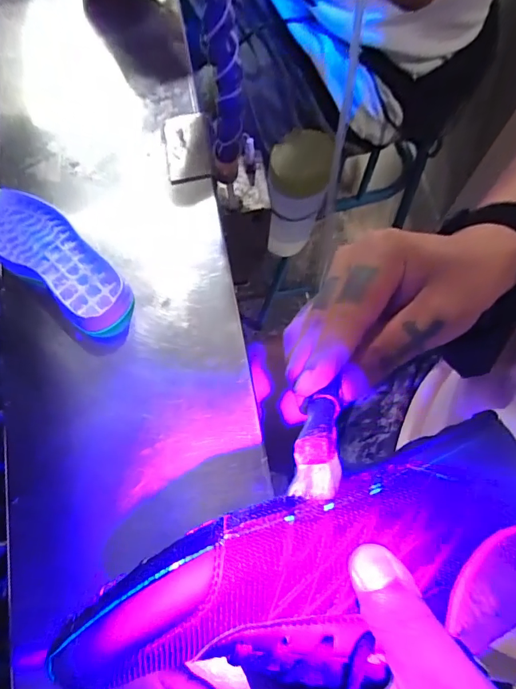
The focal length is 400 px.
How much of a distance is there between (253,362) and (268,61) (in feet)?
1.49

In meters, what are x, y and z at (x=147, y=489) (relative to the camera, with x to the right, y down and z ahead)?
(-0.099, 0.132, 0.324)

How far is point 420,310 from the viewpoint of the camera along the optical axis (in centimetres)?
24.0

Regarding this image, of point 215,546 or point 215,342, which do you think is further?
point 215,342

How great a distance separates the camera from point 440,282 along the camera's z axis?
0.800 ft

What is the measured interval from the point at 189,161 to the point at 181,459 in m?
0.33

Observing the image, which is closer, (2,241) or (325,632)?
(325,632)

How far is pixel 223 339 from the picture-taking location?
40.6 cm

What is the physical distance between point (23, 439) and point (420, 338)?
32.5cm

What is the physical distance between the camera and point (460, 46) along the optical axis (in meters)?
0.75

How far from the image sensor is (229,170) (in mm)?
498

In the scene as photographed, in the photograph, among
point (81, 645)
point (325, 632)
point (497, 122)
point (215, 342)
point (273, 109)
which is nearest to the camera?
point (81, 645)

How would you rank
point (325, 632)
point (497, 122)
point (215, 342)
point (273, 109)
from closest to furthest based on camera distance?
point (325, 632) → point (215, 342) → point (273, 109) → point (497, 122)

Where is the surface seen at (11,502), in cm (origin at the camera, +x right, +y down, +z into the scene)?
(-22.3, 14.2, 30.5)

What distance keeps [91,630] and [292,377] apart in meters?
0.16

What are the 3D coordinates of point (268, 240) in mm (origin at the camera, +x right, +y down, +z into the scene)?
(3, -124, 636)

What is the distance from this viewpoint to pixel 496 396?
1.048 ft

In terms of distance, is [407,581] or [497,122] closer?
[407,581]

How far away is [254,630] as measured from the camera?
0.14m

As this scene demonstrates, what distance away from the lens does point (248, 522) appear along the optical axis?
14.8cm

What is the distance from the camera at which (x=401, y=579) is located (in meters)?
0.15

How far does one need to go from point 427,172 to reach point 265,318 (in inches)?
18.14

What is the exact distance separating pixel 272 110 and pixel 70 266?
417mm
